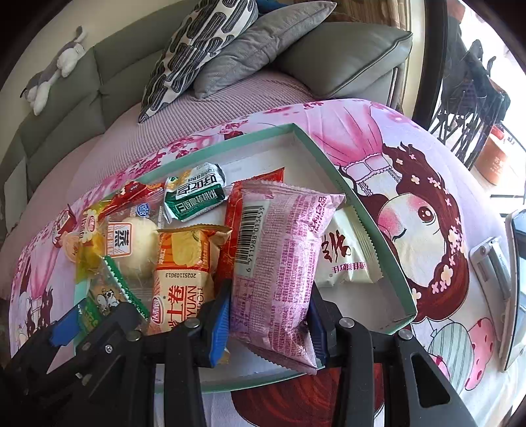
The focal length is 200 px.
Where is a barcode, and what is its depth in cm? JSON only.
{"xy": [251, 215], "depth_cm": 10.5}
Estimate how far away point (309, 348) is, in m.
0.089
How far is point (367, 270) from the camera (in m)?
0.123
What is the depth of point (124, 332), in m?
0.090
